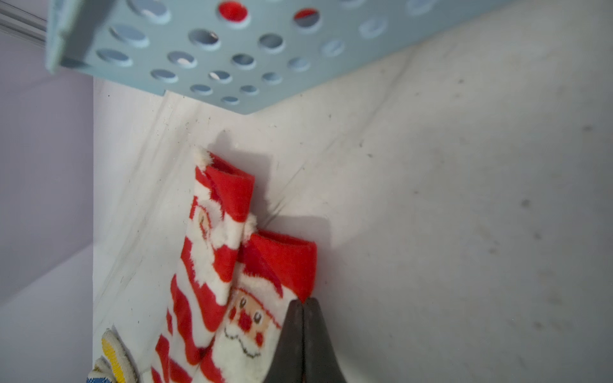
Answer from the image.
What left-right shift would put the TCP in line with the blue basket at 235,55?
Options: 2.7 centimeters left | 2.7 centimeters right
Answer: 2.7 centimeters left
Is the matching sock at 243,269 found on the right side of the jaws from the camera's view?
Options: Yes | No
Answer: No
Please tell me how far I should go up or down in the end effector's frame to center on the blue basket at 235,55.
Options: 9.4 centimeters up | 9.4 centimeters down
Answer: 9.4 centimeters up
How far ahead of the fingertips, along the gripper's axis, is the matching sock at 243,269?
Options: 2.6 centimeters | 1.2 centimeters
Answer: 2.6 centimeters
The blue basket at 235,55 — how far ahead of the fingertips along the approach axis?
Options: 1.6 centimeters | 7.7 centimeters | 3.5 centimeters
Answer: 3.5 centimeters
